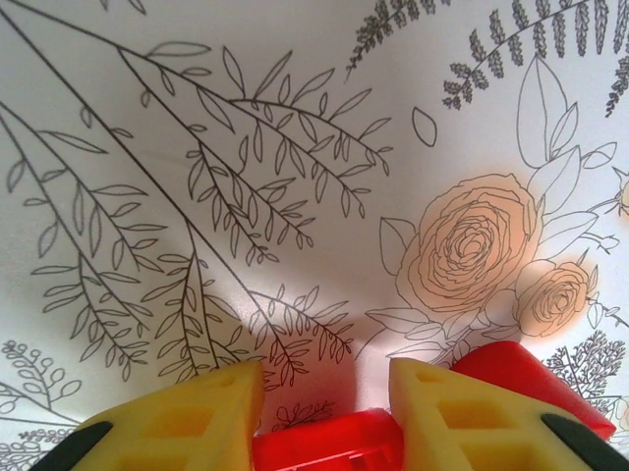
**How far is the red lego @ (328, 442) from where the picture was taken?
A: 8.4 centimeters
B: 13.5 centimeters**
A

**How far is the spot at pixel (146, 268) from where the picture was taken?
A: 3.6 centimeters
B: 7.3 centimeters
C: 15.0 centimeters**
B

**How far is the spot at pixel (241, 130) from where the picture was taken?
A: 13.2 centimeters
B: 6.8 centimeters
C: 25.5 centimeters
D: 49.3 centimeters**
B

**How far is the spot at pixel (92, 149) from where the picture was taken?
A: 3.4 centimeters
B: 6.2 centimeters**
B

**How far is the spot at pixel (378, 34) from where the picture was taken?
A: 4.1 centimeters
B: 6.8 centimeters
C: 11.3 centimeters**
B

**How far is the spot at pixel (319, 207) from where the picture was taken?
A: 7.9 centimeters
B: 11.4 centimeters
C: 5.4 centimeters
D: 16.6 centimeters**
A

